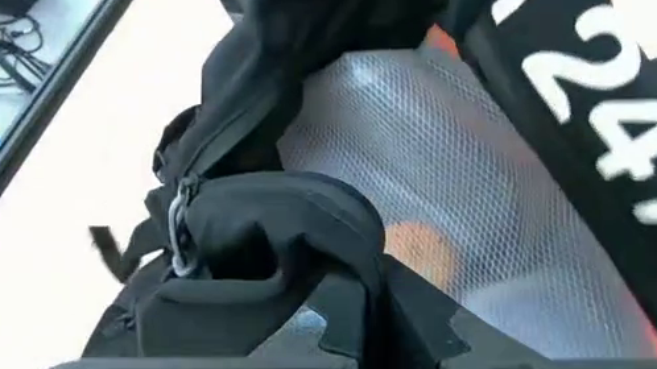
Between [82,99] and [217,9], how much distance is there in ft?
0.588

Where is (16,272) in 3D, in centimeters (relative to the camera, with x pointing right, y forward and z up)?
(-27.4, 37.1, -7.7)

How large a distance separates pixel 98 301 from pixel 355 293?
336 mm

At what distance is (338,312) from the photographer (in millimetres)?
70

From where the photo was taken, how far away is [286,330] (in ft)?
0.211

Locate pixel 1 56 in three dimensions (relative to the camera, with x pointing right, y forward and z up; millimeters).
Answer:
(-1484, 1950, 584)

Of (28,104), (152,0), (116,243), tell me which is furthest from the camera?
(152,0)

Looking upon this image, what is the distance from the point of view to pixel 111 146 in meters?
0.423

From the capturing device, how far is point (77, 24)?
6.538 feet

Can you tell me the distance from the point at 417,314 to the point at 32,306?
1.290 ft

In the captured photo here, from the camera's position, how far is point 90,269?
360mm

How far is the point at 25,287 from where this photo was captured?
1.187ft

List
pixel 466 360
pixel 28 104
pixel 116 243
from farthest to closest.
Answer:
1. pixel 28 104
2. pixel 116 243
3. pixel 466 360

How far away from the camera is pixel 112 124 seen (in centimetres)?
43.7

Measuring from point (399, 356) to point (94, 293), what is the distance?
34.6cm

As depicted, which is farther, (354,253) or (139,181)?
(139,181)

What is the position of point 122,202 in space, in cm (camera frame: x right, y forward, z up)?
(-18.8, 38.8, -1.6)

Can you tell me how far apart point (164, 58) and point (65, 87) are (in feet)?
0.369

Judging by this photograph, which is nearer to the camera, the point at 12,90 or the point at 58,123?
the point at 58,123

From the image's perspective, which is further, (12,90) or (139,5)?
(12,90)

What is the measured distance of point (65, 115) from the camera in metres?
0.457

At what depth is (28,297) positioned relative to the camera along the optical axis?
14.06 inches
